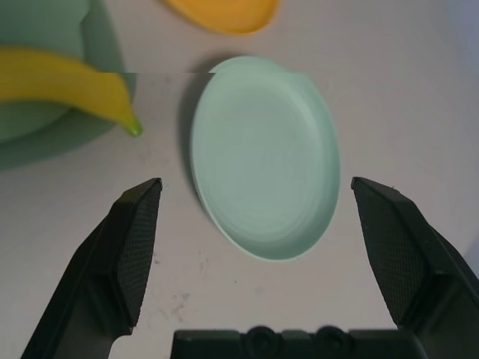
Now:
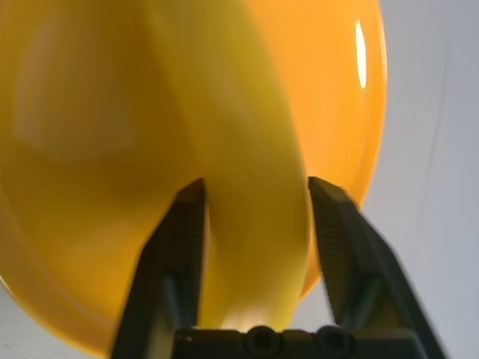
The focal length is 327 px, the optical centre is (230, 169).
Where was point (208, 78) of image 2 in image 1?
out of view
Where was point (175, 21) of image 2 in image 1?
out of view
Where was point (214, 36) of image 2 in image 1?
out of view
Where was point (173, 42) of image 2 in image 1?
out of view
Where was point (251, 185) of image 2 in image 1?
out of view
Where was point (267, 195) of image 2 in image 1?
out of view
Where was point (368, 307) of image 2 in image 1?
on the gripper
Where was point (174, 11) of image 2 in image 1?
out of view
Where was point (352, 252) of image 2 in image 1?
on the gripper
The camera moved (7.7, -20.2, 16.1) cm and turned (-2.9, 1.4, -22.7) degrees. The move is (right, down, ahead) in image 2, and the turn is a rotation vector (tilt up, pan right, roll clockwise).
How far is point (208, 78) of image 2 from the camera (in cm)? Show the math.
In image 1: out of view, so can't triangulate
Depth by eye ≈ 10.0 cm
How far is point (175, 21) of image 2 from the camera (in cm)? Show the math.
In image 1: out of view, so can't triangulate
Depth by eye ≈ 9.7 cm
